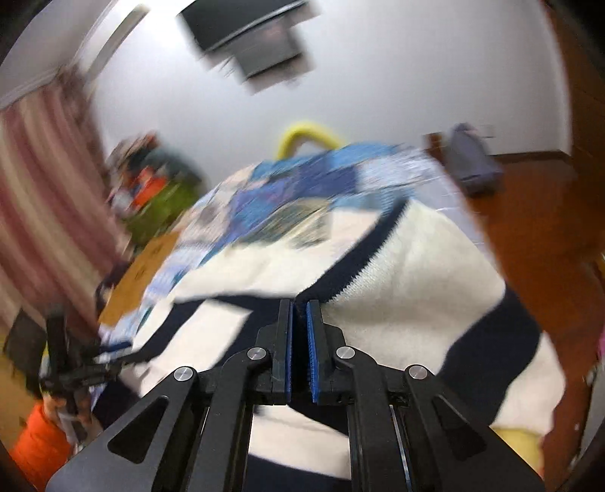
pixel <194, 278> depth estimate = 40 centimetres
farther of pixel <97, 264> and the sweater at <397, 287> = Pixel <97, 264>
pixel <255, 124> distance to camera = 136 centimetres
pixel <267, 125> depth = 136 centimetres
